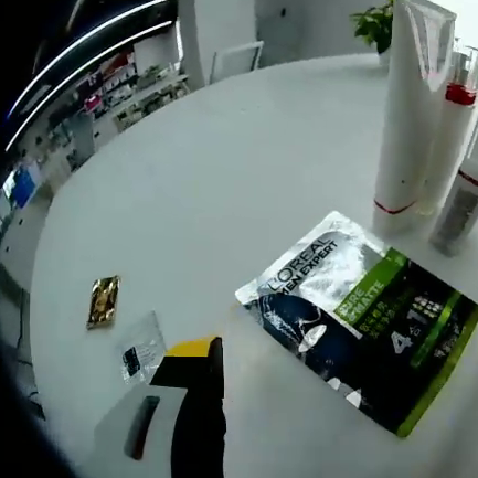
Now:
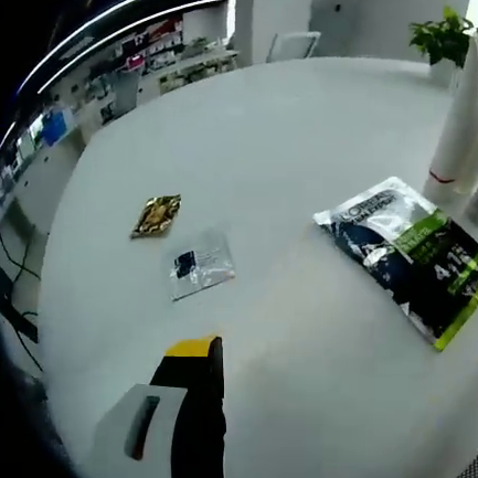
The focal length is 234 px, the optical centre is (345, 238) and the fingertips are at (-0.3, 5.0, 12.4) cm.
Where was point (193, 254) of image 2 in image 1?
[135, 351]
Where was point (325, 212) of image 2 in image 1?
[250, 284]
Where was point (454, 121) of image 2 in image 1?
[393, 128]
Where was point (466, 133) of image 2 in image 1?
[413, 141]
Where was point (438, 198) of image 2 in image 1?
[392, 230]
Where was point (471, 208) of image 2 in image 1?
[437, 237]
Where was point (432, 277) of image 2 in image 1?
[388, 352]
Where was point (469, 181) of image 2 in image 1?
[432, 198]
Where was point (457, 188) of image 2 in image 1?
[419, 209]
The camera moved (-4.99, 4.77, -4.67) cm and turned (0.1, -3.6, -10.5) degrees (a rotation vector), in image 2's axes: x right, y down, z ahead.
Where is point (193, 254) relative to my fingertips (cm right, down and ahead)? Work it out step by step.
Same point in image 1: (135, 351)
Lens distortion: too large to triangulate
Depth ≈ 18.0 cm
Right of the camera ≈ -13.8 cm
Down from the camera ≈ 1.4 cm
Offset = (right, down, depth) - fingertips = (-13.8, 1.4, 18.0) - (-0.3, 5.0, 12.4) = (-13.5, -3.6, 5.6) cm
Between the fingers? no
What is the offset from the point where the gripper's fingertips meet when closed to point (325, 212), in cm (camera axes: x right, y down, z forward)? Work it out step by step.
Same point in image 1: (250, 284)
Lens distortion: too large to triangulate
Depth ≈ 22.3 cm
Right of the camera = (x - centre x) * depth / focal length = (325 - 345) * 22.3 / 234 = -1.9 cm
Down from the camera = (y - centre y) * depth / focal length = (212 - 238) * 22.3 / 234 = -2.5 cm
Offset = (right, down, depth) - fingertips = (-1.9, -2.5, 22.3) - (-0.3, 5.0, 12.4) = (-1.6, -7.5, 9.9) cm
Between the fingers? no
